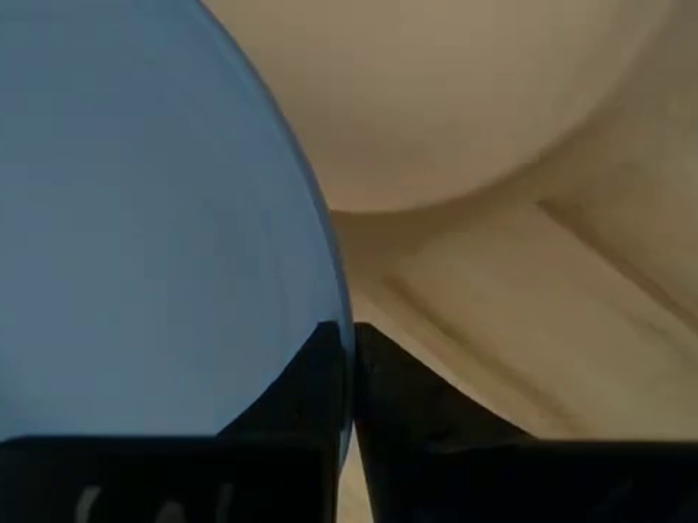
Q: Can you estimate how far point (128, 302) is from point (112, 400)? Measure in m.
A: 0.035 metres
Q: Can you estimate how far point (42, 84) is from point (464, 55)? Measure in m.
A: 0.138 metres
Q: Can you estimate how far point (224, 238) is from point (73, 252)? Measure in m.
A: 0.053 metres
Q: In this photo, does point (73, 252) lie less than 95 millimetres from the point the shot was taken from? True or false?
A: false
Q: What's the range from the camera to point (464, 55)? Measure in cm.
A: 17.5 centimetres
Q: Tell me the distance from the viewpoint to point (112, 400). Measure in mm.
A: 145 millimetres
